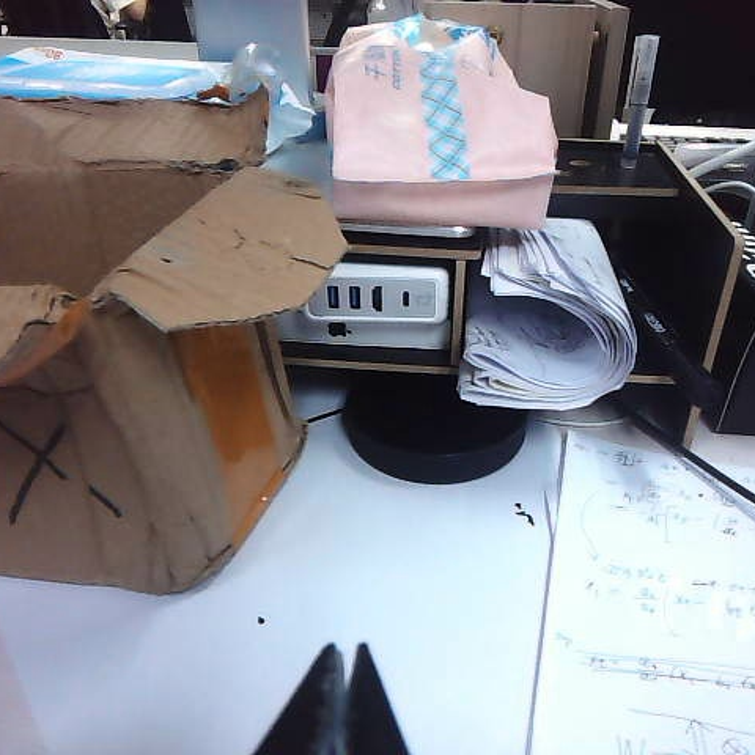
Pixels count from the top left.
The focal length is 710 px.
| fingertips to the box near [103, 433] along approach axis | 13.7 cm |
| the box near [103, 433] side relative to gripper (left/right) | left |
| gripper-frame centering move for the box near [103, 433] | left: 10.3 cm, then down: 6.5 cm |
